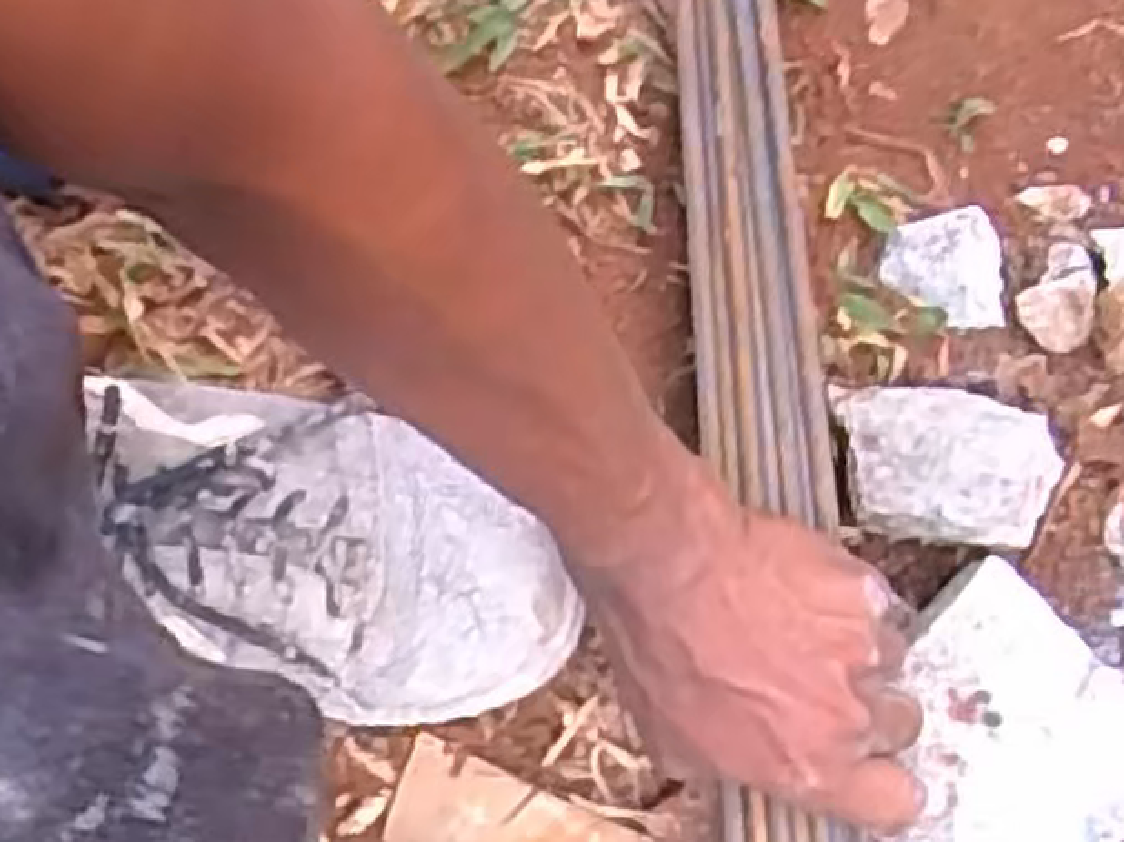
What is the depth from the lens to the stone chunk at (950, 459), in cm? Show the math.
Edge pixels: (846, 469), (1065, 469)
Real size across the view ≈ 7.9 cm
Size in the image = 1065 - 846 = 219 px
Focal length ≈ 1410 px
Depth = focal length × real size / size in the image = 1410 × 7.9 / 219 = 50.9 cm
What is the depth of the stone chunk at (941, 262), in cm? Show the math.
Edge pixels: (877, 272), (1003, 272)
Real size across the view ≈ 4.8 cm
Size in the image = 1003 - 877 = 126 px
Depth = focal length × real size / size in the image = 1410 × 4.8 / 126 = 53.7 cm
